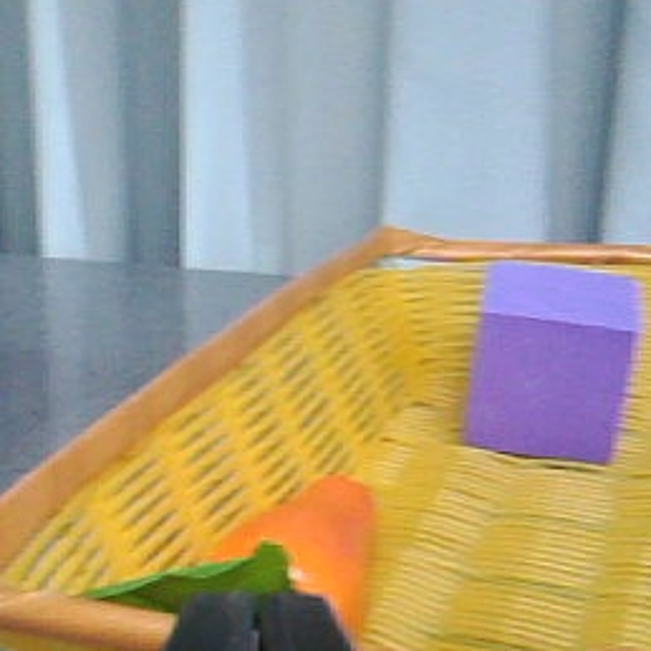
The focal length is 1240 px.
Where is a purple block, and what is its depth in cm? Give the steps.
Position in the image: (556, 336)
Opposite edges: (538, 455), (568, 268)
Size in pixels = √((568 - 538)² + (455 - 268)²) = 189 px
Physical size ≈ 7.8 cm
Depth = focal length × physical size / size in pixels = 1240 × 7.8 / 189 = 51.2 cm
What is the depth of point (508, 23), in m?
0.716
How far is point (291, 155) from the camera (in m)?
0.816
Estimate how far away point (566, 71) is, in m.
0.732
